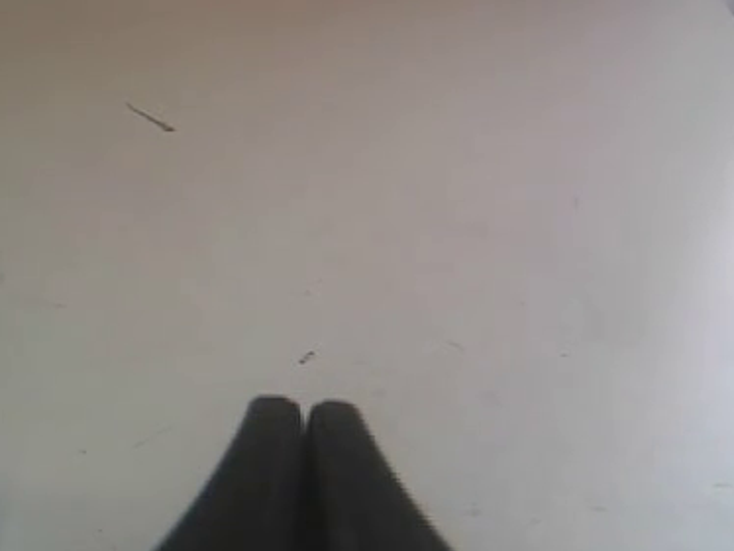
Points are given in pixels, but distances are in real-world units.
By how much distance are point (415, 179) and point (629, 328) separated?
0.401ft

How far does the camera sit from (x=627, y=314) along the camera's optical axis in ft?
1.257

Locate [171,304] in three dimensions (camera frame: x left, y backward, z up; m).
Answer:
(0.074, -0.363, -0.011)

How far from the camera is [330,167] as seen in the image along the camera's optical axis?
0.449 m

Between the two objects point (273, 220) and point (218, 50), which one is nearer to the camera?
point (273, 220)

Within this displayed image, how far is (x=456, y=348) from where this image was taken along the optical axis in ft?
1.178

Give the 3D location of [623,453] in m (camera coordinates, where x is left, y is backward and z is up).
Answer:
(-0.083, -0.327, -0.057)

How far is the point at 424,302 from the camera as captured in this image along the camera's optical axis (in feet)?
1.238

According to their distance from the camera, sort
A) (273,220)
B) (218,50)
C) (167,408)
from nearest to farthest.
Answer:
(167,408), (273,220), (218,50)

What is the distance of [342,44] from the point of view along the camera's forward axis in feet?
1.820

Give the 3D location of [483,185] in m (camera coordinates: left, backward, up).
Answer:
(-0.054, -0.448, 0.042)

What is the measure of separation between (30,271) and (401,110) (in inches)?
8.36

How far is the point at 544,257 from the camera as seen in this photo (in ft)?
1.335

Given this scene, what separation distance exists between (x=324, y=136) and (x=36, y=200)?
0.142 meters

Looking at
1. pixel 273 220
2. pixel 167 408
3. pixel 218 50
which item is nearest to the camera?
pixel 167 408

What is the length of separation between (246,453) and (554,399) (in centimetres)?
25.5

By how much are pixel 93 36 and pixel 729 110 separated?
0.352 m

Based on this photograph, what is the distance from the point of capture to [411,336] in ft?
1.186

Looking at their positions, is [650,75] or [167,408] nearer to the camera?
[167,408]

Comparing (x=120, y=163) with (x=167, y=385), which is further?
(x=120, y=163)

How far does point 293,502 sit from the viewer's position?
0.305 feet

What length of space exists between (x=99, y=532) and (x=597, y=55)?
410 mm

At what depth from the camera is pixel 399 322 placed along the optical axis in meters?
0.367
